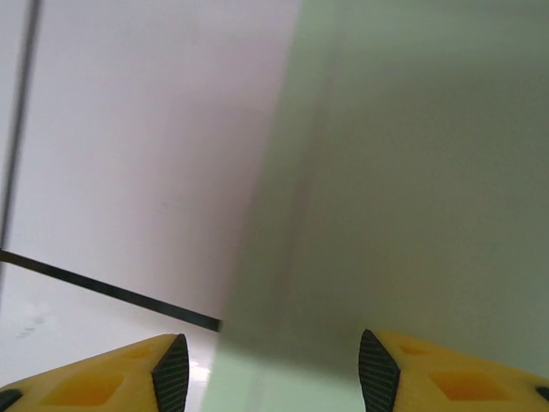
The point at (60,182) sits 12.1 centimetres from the camera.
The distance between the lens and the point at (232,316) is 11.0 centimetres.
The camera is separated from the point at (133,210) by 11.6 centimetres.
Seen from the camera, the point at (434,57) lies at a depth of 9.6 centimetres.
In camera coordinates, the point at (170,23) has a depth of 11.1 centimetres.
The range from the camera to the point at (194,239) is 11.2 centimetres.
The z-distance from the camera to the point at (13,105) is 12.3 centimetres.
